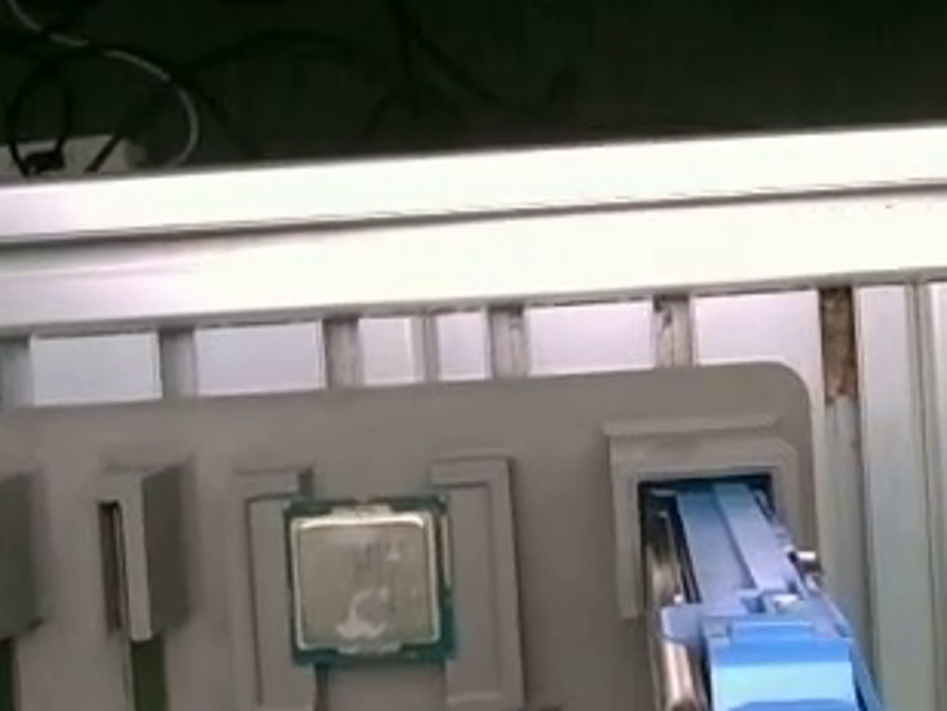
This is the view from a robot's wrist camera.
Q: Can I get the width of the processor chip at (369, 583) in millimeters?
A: Roughly 34 mm
